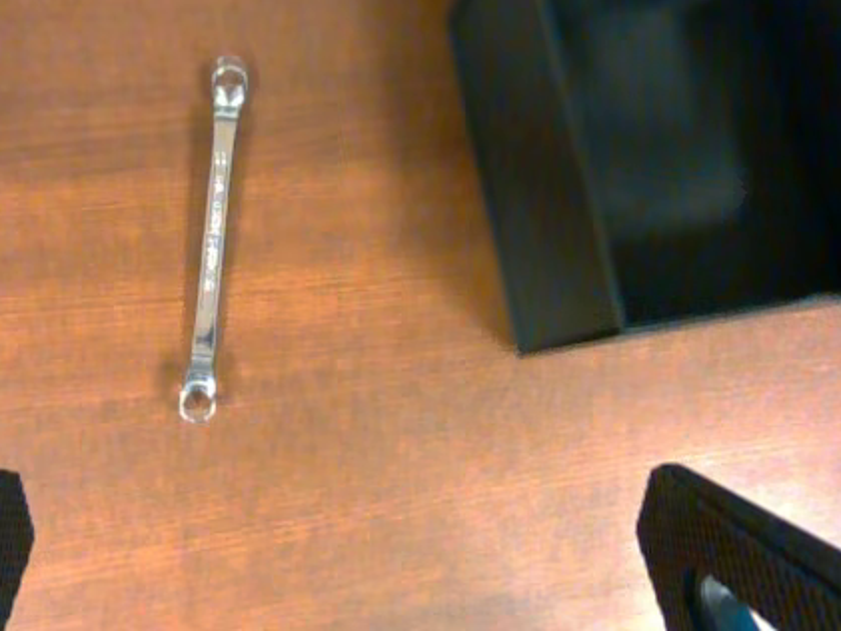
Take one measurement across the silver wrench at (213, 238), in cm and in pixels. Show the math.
True size: about 17.1 cm
Endpoints: (195, 422), (232, 57)
Size in the image = sqrt((232 - 195)^2 + (422 - 57)^2) = 367 px
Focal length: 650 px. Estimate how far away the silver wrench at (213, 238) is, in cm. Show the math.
Distance = focal length * true size / size in the image = 650 * 17.1 / 367 = 30.3 cm
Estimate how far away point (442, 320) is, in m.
0.310
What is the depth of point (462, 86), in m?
0.337
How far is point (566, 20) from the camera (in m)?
0.356
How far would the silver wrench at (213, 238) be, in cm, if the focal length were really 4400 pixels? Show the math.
Distance = focal length * true size / size in the image = 4400 * 17.1 / 367 = 205.0 cm
